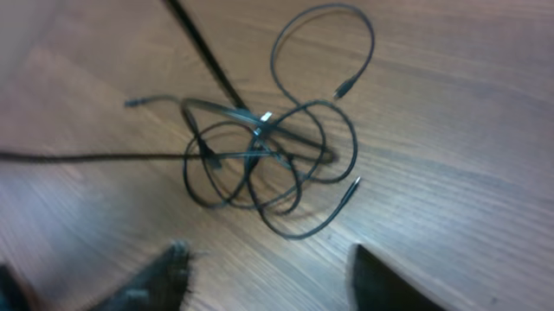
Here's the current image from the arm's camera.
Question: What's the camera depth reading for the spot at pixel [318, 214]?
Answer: Close to 33.5 cm.

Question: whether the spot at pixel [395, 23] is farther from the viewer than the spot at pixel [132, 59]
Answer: no

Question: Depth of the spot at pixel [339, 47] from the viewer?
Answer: I'd say 40.0 cm.

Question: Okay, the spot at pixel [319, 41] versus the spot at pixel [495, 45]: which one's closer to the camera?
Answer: It's the spot at pixel [495, 45].

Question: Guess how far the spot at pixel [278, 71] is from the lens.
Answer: Close to 42.4 cm.

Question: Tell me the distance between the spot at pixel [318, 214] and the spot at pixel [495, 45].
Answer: Roughly 28.9 cm.

